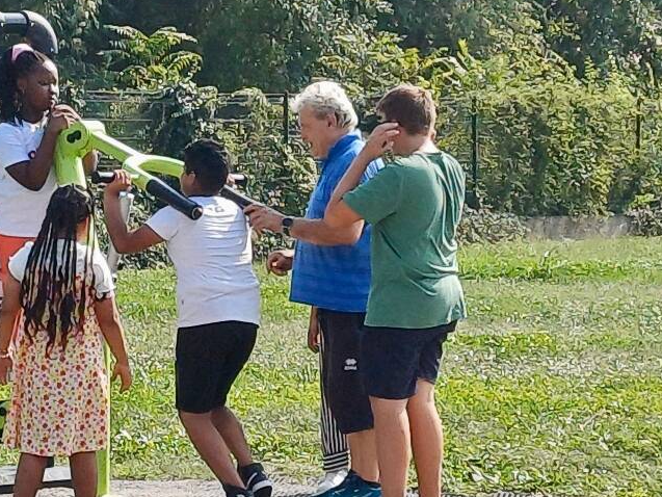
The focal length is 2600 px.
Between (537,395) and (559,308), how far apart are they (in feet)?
26.5

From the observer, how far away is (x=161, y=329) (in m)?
21.1

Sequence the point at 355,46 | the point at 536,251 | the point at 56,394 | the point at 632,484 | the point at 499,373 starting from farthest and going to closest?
the point at 355,46
the point at 536,251
the point at 499,373
the point at 632,484
the point at 56,394

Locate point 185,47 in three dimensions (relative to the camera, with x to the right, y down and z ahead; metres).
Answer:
(-2.49, -3.45, 44.55)

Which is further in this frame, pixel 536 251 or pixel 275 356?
pixel 536 251

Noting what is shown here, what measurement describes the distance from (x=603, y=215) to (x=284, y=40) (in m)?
6.74

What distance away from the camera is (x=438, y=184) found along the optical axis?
1032 centimetres

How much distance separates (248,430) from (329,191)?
3463mm

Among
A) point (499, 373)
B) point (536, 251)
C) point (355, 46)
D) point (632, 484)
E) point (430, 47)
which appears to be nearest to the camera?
point (632, 484)

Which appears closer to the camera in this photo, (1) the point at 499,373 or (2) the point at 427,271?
(2) the point at 427,271

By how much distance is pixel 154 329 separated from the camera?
21149 mm

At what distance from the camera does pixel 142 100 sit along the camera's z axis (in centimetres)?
3250

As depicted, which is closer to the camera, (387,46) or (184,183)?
(184,183)

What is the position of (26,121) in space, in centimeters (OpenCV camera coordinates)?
(-133, -56, 1138)

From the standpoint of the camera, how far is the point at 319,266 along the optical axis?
11398 mm

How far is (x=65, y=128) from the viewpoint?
1106 cm

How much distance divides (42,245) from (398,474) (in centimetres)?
168

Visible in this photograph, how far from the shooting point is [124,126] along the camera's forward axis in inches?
1271

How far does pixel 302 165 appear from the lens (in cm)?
3515

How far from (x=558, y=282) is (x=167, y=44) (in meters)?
14.3

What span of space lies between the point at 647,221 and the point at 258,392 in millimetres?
26244

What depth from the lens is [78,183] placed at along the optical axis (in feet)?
36.4

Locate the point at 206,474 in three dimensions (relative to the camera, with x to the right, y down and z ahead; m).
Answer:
(-0.62, 1.13, 12.93)
